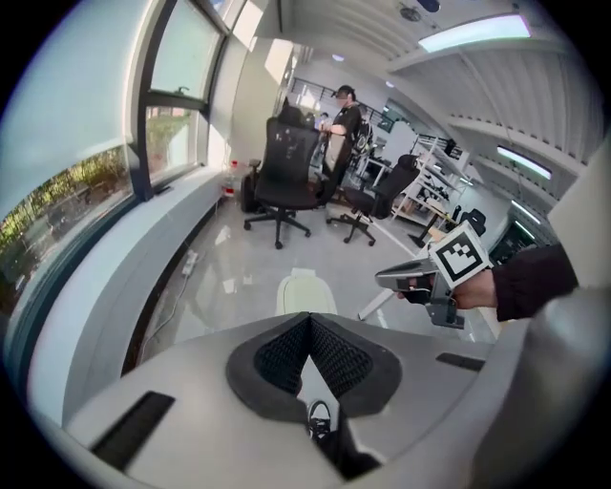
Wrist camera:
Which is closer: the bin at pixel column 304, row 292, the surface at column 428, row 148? the bin at pixel column 304, row 292
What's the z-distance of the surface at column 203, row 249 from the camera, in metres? roughly 0.987 metres
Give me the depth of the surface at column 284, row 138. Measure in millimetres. roughly 1123 millimetres
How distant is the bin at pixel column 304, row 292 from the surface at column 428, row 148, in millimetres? roughly 3827 millimetres
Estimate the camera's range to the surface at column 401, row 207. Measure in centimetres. roughly 308.4 centimetres
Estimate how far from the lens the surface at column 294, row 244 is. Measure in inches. roughly 53.7 inches
